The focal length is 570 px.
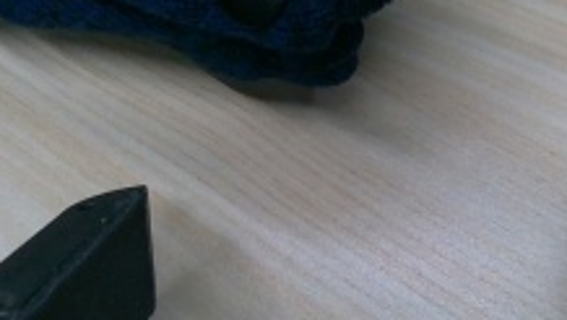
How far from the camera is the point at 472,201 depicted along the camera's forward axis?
0.109 metres

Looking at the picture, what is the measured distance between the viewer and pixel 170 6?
4.31 inches

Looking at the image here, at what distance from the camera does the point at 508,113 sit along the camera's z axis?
0.387ft

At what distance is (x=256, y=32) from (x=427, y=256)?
0.172ft

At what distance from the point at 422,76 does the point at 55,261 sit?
0.283 ft

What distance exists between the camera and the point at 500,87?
12.1cm

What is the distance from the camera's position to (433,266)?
103mm

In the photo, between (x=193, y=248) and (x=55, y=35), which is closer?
(x=193, y=248)

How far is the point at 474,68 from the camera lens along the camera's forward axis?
0.408ft

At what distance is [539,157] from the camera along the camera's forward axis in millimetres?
112

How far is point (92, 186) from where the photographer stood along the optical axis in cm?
11.7

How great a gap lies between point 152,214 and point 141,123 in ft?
0.071

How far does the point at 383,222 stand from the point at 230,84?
0.152ft

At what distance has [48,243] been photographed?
7.1cm

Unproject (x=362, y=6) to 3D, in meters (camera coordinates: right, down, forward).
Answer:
(0.014, -0.027, 0.099)

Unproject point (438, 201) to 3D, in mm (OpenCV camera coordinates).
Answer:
(31, 8, 109)

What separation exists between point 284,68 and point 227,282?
44 mm

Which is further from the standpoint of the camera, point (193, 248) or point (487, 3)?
point (487, 3)

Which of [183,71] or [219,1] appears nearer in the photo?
[219,1]

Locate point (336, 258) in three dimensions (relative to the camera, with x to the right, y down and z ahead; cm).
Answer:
(1.0, 1.9, 10.5)

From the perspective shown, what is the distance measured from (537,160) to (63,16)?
104mm
